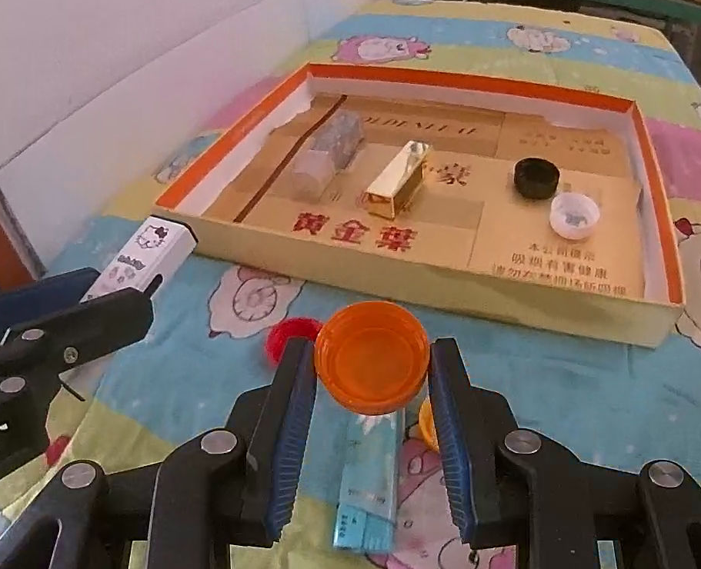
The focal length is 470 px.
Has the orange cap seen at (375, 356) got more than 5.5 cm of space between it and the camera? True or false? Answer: True.
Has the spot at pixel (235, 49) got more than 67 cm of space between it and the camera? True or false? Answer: False.
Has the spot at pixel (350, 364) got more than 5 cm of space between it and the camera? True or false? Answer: True.
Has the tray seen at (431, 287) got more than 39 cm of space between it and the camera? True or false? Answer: False.
